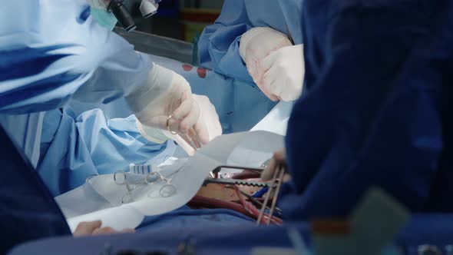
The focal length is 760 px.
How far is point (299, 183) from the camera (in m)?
0.962
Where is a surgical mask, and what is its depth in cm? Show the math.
Pixel: (104, 18)
Opposite edges: (90, 8), (114, 25)
Apparent size = sqrt((114 - 90)^2 + (25 - 8)^2) = 29 px
Real size: about 6.3 cm
Distance from the camera = focal length * real size / apparent size = 760 * 6.3 / 29 = 165.1 cm
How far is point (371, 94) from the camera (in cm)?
91.4
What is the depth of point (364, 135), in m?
0.915
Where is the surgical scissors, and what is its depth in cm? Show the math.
Pixel: (146, 181)
Opposite edges: (115, 183), (175, 185)
Apparent size = sqrt((175 - 115)^2 + (185 - 183)^2) = 60 px
Real size: about 10.8 cm
Distance from the camera = focal length * real size / apparent size = 760 * 10.8 / 60 = 136.8 cm
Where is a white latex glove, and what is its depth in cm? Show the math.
Pixel: (203, 120)
Opposite edges: (147, 139), (218, 116)
Apparent size = sqrt((218 - 147)^2 + (139 - 116)^2) = 75 px
Real size: about 16.8 cm
Distance from the camera = focal length * real size / apparent size = 760 * 16.8 / 75 = 170.2 cm
